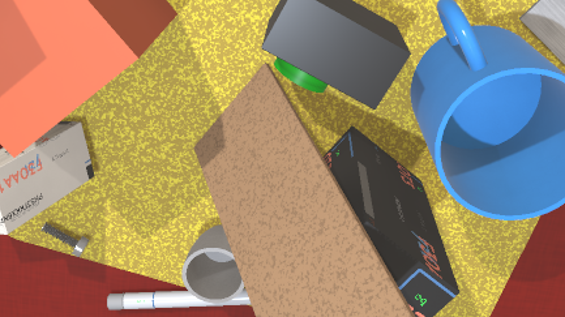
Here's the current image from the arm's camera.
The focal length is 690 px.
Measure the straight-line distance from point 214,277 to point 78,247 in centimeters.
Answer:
10.5 centimetres.
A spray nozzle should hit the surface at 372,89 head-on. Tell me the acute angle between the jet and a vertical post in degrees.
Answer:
0 deg.
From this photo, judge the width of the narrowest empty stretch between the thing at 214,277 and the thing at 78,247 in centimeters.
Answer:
8.2 centimetres.
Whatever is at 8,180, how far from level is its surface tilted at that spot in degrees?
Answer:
67 deg.
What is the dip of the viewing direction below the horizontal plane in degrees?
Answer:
66 deg.
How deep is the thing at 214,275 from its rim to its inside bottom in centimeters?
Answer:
4.0 centimetres.
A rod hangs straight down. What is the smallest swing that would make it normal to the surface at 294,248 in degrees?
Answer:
63 deg.
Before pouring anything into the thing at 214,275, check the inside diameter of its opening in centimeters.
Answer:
3.9 centimetres.
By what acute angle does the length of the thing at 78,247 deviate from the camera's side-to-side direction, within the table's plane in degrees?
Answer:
33 deg.
